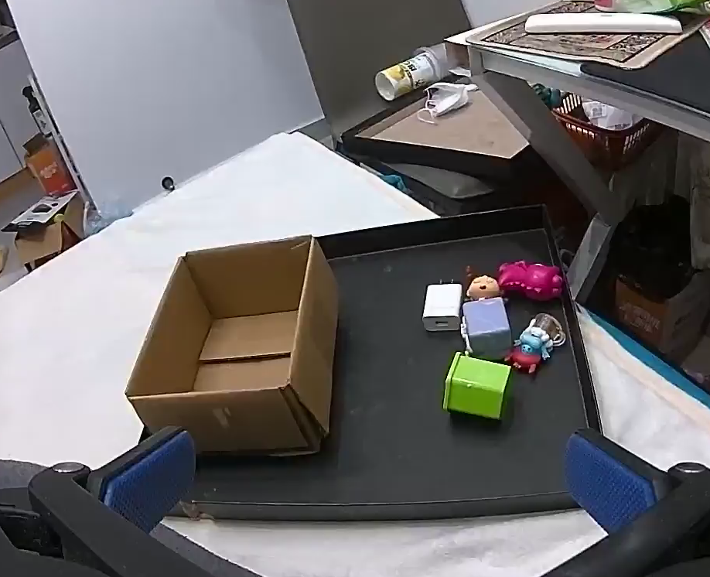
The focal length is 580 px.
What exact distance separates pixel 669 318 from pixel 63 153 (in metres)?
1.963

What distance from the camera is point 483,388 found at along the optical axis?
45.7 cm

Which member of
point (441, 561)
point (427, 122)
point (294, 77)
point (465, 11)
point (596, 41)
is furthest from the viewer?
point (294, 77)

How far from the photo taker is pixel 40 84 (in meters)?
1.543

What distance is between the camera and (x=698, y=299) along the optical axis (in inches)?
35.06

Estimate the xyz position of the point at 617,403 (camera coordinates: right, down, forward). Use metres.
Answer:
(0.225, 0.099, 0.452)

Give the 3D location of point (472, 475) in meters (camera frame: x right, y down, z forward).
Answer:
(0.095, 0.153, 0.447)

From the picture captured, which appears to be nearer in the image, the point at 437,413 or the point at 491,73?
the point at 437,413

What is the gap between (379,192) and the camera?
2.651ft

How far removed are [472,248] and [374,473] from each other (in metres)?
0.298

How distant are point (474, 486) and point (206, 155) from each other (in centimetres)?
175.8

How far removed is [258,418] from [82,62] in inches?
63.11

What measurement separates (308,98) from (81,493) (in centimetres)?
210.0

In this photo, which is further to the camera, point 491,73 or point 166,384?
point 491,73

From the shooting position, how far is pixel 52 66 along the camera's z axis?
5.041 ft

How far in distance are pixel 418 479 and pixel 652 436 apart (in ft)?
0.650

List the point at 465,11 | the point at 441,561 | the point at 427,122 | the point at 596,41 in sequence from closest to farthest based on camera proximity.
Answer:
the point at 441,561 → the point at 596,41 → the point at 427,122 → the point at 465,11

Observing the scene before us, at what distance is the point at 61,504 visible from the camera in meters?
0.074

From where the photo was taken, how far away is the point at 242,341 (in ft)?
2.028

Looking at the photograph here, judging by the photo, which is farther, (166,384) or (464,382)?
(166,384)

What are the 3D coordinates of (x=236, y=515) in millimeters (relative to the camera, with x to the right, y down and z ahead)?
(-103, 194, 459)

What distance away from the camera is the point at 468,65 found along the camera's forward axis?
59.7cm

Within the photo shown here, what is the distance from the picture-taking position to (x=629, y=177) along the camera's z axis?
2.738 feet
